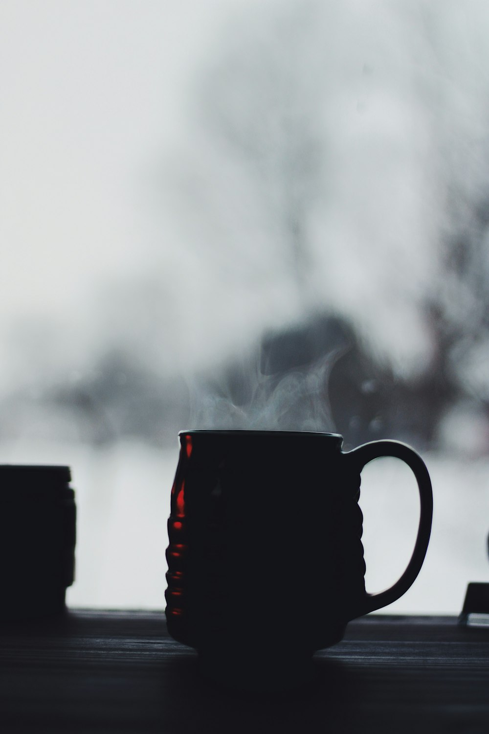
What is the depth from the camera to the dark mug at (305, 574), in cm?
79.5
